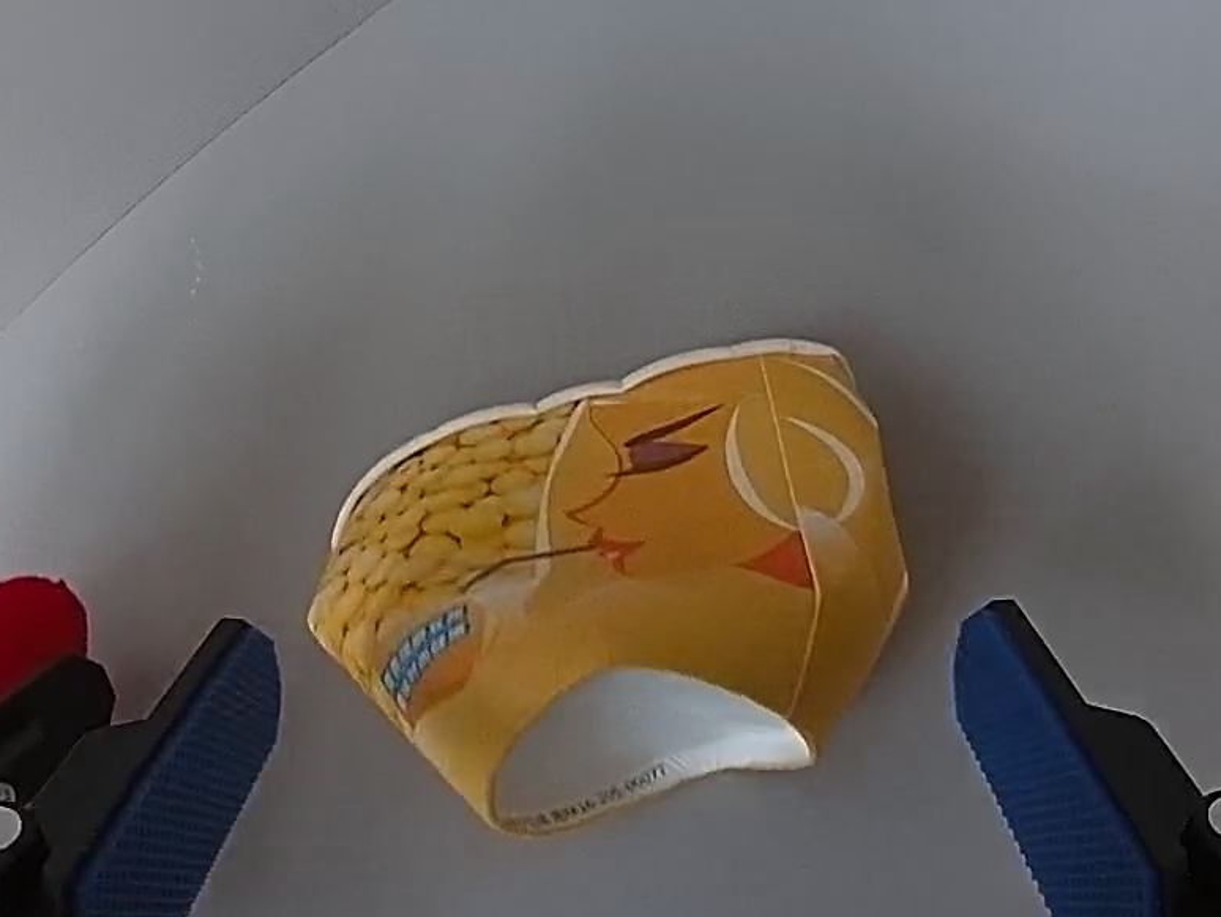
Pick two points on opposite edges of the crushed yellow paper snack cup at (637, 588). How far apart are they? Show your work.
True span ≈ 8.1 cm
Edges: (341, 668), (894, 520)
Span in pixels = √((894 - 341)² + (668 - 520)²) = 572 px
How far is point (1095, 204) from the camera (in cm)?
19.0
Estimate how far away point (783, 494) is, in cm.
13.7
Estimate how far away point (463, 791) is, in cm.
11.0
